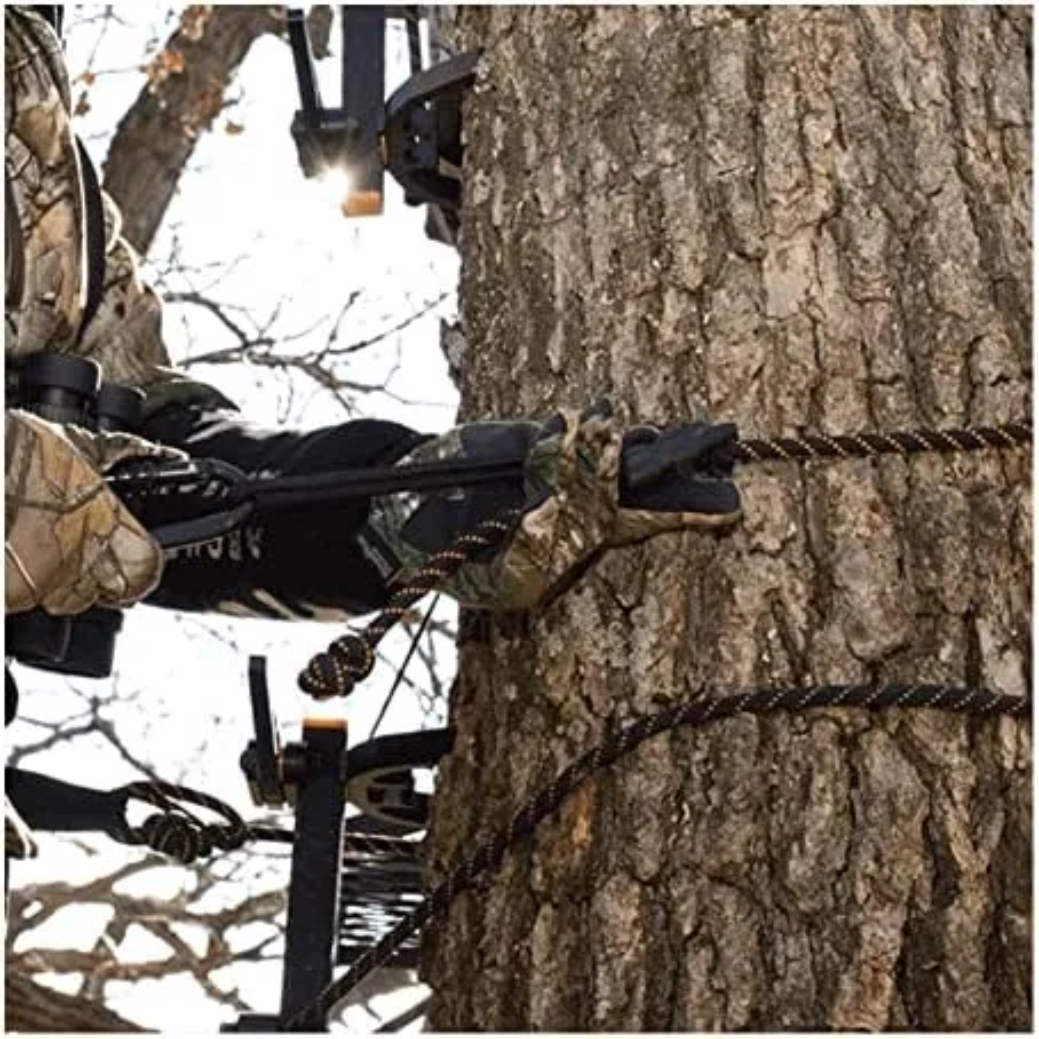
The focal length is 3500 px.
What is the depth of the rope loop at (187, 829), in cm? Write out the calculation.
Edges: (118, 794), (247, 838)
Physical size ≈ 6.9 cm
Size in the image = √((247 - 118)² + (838 - 794)²) = 136 px
Depth = focal length × physical size / size in the image = 3500 × 6.9 / 136 = 177.6 cm
